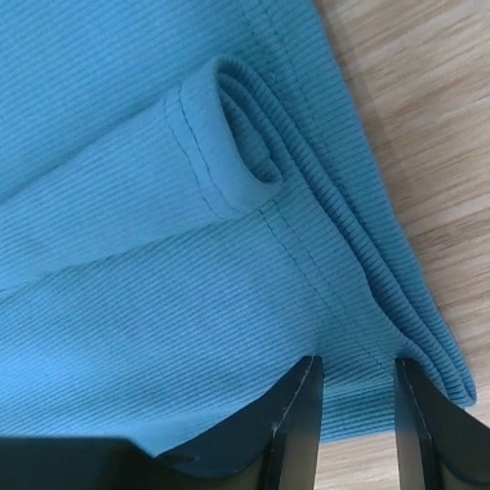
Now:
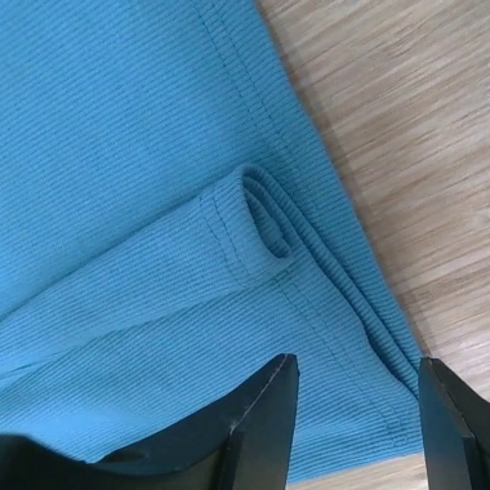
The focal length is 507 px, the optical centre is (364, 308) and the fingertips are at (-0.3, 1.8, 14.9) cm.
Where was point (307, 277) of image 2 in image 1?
[298, 209]
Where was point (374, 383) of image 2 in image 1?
[380, 342]
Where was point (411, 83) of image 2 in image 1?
out of view
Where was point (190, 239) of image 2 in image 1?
[153, 154]
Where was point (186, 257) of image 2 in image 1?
[149, 178]
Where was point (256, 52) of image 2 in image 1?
out of view
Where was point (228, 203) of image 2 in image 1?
[199, 108]
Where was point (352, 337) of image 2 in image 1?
[352, 287]
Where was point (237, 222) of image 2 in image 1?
[211, 134]
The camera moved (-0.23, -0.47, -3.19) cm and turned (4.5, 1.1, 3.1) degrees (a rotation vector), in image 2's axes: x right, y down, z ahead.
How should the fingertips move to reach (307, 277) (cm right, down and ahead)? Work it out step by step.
Match in image 1: (298, 209)
Lens distortion: small
Corrected for the turn = (298, 209) rotated by (-4.5, -1.1, -3.1) degrees = (285, 253)
Shift in y = 253 - 277 = -24 px
Pixels from centre = 253 - 308 = -55 px
Depth = (focal length × move down - pixels from centre × move ahead) / shift = (507 × (-0.47) - (-55) × (-3.19)) / (-24) = (-238.29 - 175.45) / (-24) = -413.74 / (-24) = 17.2 cm
Right of the camera = (x - centre x) × depth / focal length = (307 - 364) × 17.2 / 507 = -1.9 cm
Down from the camera = (y - centre y) × depth / focal length = (277 - 308) × 17.2 / 507 = -1.1 cm
From the fingertips = (right, down, depth) - fingertips = (-1.9, -1.1, 17.2) - (-0.3, 1.8, 14.9) = (-1.6, -2.9, 2.3) cm
Between the fingers? no
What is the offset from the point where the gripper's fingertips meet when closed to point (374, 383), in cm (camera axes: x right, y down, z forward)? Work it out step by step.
Match in image 1: (380, 342)
Lens distortion: small
Corrected for the turn = (380, 342) rotated by (-4.5, -1.1, -3.1) degrees = (373, 382)
Shift in x = 373 - 374 = -1 px, too small to triangulate
Depth ≈ 18.0 cm
Right of the camera = (x - centre x) × depth / focal length = (374 - 364) × 18.0 / 507 = 0.4 cm
Down from the camera = (y - centre y) × depth / focal length = (383 - 308) × 18.0 / 507 = 2.7 cm
From the fingertips = (right, down, depth) - fingertips = (0.4, 2.7, 18.0) - (-0.3, 1.8, 14.9) = (0.7, 0.9, 3.1) cm
Between the fingers? no
